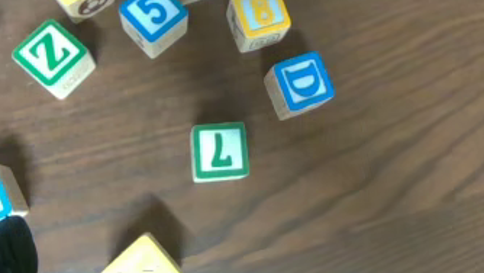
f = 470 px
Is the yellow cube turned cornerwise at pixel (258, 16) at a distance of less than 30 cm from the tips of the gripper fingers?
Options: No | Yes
Yes

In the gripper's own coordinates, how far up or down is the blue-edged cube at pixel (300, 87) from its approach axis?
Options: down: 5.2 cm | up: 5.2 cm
down: 5.2 cm

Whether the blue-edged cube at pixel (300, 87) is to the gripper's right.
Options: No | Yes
Yes

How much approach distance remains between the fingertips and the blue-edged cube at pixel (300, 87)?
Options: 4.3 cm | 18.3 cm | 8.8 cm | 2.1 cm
18.3 cm

